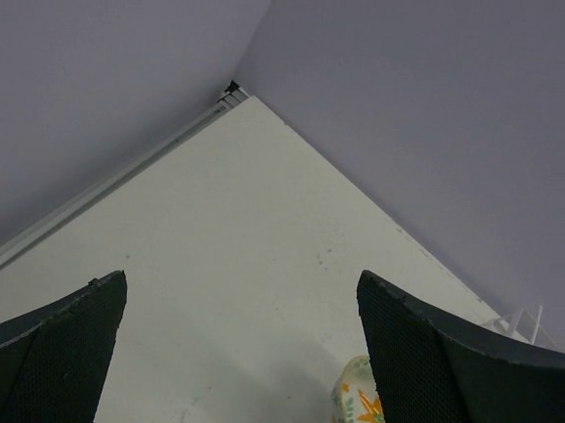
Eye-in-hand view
The leaf-patterned bowl located at 357,407: still ahead of the fingertips after they advance 100 millimeters in the direction they face? (yes/no)
Answer: No.
Which direction, left or right, aligns the end effector with the leaf-patterned bowl located at 357,407?
Answer: right
